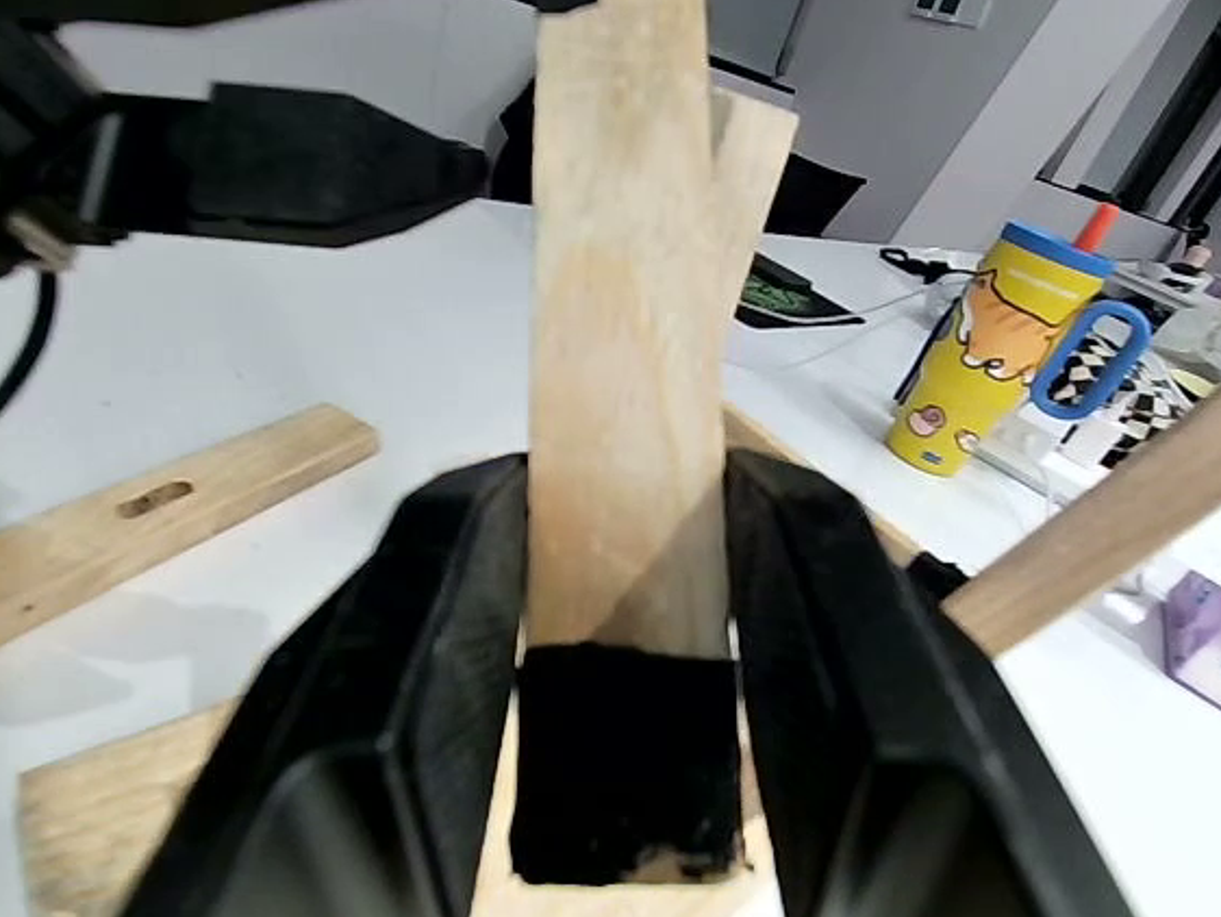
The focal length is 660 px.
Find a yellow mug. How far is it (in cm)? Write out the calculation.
Location: (1004, 342)
Edges: (962, 466), (1095, 255)
Span in the image = sqrt((1095 - 962)^2 + (466 - 255)^2) = 249 px
Actual span: about 18.8 cm
Depth = focal length * actual span / span in the image = 660 * 18.8 / 249 = 49.8 cm
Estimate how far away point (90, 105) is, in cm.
12.8
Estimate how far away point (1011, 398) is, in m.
0.53
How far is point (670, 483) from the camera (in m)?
0.09
